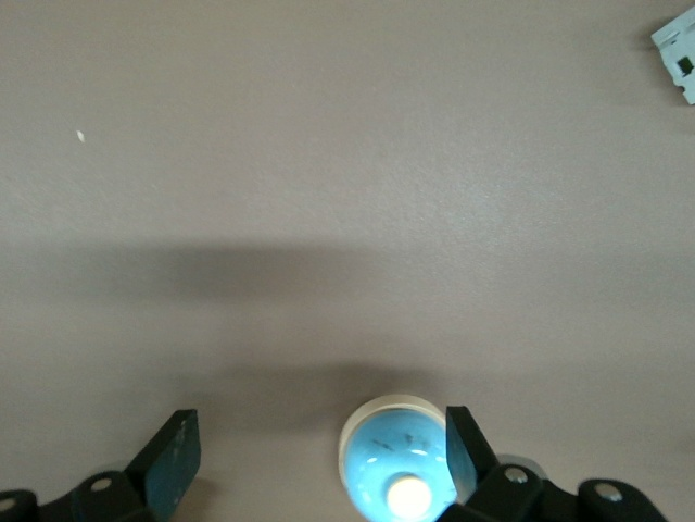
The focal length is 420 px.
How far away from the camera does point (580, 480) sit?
230mm

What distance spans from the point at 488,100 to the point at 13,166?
0.815 ft

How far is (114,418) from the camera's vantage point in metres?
0.224

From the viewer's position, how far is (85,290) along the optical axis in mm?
220

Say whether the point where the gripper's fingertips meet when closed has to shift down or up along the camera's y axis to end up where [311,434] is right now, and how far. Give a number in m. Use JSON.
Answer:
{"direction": "down", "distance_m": 0.033}

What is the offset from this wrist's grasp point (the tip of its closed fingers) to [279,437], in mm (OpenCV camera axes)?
(-27, 35, 63)

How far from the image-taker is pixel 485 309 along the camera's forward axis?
223mm

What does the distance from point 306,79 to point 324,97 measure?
1.3cm

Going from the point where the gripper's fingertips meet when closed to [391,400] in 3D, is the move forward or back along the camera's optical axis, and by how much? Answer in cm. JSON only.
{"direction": "forward", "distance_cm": 5.6}

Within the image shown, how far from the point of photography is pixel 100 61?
213mm

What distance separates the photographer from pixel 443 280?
0.222 m

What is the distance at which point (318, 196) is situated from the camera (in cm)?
21.9

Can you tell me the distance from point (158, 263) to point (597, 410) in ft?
0.819

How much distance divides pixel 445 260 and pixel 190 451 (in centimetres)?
14.7

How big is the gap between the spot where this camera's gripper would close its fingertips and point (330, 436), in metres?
0.072

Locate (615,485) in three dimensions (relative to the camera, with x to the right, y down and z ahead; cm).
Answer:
(6.1, 5.1, 9.6)

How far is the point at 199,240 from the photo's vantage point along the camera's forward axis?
22.0 cm

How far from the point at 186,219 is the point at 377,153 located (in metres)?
0.105

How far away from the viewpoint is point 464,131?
0.713 ft

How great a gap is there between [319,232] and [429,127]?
0.257ft

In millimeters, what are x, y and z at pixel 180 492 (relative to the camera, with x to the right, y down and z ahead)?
(-54, 73, 132)

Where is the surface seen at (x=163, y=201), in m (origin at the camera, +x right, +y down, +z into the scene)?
(-0.097, -0.032, 0.218)
